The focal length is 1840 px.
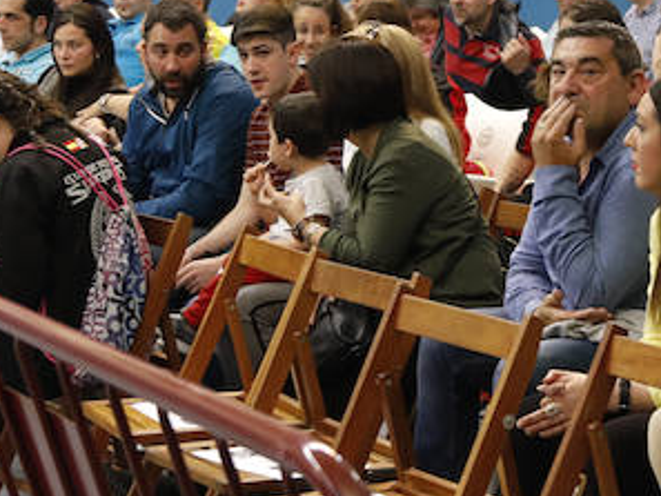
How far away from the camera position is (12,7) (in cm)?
716

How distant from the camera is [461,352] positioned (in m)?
3.94

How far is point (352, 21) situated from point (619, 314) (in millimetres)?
4370

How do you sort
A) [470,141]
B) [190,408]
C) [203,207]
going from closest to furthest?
[190,408], [203,207], [470,141]

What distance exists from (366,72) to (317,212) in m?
0.57

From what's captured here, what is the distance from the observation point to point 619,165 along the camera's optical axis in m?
4.13

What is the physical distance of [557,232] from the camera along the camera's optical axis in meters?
4.11

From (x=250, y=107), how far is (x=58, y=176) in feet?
5.21

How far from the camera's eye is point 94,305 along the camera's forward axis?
4397 mm

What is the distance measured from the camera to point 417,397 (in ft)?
13.3

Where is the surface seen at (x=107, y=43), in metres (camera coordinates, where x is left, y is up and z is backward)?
(0.77, 0.71, -6.42)

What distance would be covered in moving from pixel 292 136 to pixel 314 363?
1.09 m

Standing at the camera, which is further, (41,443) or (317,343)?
(317,343)

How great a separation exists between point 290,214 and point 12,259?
0.86m

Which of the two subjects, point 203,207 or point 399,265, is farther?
point 203,207

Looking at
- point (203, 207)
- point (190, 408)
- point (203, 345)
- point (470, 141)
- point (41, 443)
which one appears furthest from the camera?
point (470, 141)

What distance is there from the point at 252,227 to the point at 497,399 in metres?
2.00

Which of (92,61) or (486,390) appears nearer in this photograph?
(486,390)

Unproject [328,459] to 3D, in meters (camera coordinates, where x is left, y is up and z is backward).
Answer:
(0.00, -0.16, -1.36)

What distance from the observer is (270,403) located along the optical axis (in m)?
3.88

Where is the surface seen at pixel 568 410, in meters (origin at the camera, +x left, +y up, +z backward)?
(-0.43, -0.29, -3.30)

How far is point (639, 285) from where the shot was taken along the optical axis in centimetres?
407

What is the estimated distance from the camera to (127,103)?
6.51m
